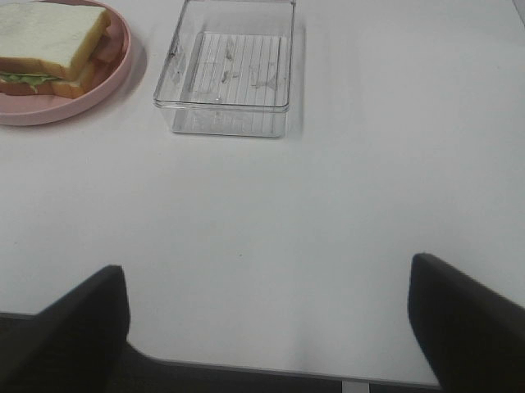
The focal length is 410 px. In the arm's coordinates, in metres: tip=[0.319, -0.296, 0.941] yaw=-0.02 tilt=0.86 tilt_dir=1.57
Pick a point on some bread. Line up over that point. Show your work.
Bread: at (50, 38)
Going straight down, the gripper lands at: (259, 358)
Gap right in the image ≈ -0.227 m
Gap up in the image ≈ 0.321 m
Image right, in the arm's axes = (cos(yaw), sin(yaw)) = (cos(-0.02), sin(-0.02)) = (1.000, -0.020)
Image up, in the arm's axes = (-sin(yaw), cos(yaw)) = (0.020, 1.000)
Move = gap right × image right + gap up × image up = -0.227 × (1.000, -0.020) + 0.321 × (0.020, 1.000) = (-0.221, 0.326) m
Target = tip + move = (0.319, -0.296) + (-0.221, 0.326) = (0.098, 0.030) m
Length of the move = √((-0.221)² + 0.326²) = 0.394 m
Lined up to begin with (within 0.02 m)? 0.394 ≥ 0.02, so no
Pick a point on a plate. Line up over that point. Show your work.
Plate: at (19, 110)
Going straight down, the gripper lands at: (259, 358)
Gap right in the image ≈ -0.256 m
Gap up in the image ≈ 0.249 m
Image right, in the arm's axes = (cos(yaw), sin(yaw)) = (cos(-0.02), sin(-0.02)) = (1.000, -0.020)
Image up, in the arm's axes = (-sin(yaw), cos(yaw)) = (0.020, 1.000)
Move = gap right × image right + gap up × image up = -0.256 × (1.000, -0.020) + 0.249 × (0.020, 1.000) = (-0.251, 0.254) m
Target = tip + move = (0.319, -0.296) + (-0.251, 0.254) = (0.068, -0.042) m
Length of the move = √((-0.251)² + 0.254²) = 0.357 m
Lined up to begin with (within 0.02 m)? 0.357 ≥ 0.02, so no
